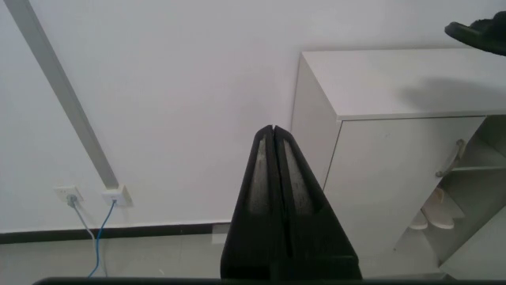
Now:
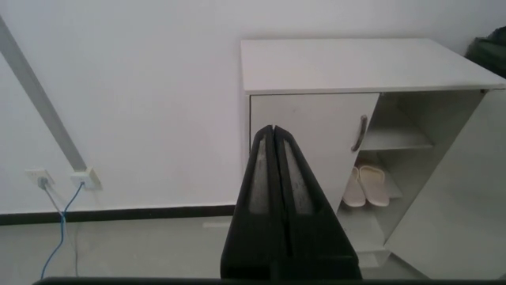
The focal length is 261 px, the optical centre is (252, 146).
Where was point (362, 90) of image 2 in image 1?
[467, 113]
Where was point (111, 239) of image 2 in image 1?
[141, 257]
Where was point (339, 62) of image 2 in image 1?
[424, 78]
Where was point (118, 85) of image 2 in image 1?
[162, 100]
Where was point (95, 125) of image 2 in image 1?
[132, 141]
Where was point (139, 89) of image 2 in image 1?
[183, 103]
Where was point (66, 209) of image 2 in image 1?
[94, 226]
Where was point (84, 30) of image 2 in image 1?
[130, 42]
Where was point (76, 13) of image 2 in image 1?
[123, 24]
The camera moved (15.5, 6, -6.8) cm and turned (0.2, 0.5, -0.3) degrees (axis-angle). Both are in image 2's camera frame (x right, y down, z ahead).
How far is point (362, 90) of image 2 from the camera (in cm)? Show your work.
Match in image 1: (467, 113)
Lens distortion: small
With the camera's turn undone = (467, 113) rotated by (-0.2, -0.5, 0.3) degrees = (463, 115)
Parallax in x = 463 - 362 = 101 px
Pixels from centre = 463 - 252 = 211 px
Depth = (focal length * move right - pixels from centre * move ahead) / parallax = (261 * 15.5 - 211 * (-6.8)) / 101 = (4045.5 - (-1434.8)) / 101 = 5480.3 / 101 = 54.3 cm
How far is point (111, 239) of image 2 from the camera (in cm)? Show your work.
Match in image 1: (141, 257)
Lens distortion: small
With the camera's turn undone = (141, 257) rotated by (-0.2, -0.5, 0.3) degrees = (138, 258)
Parallax in x = 138 - 111 = 27 px
Pixels from centre = 138 - 252 = -114 px
Depth = (focal length * move right - pixels from centre * move ahead) / parallax = (261 * 15.5 - (-114) * (-6.8)) / 27 = (4045.5 - 775.2) / 27 = 3270.3 / 27 = 121.1 cm
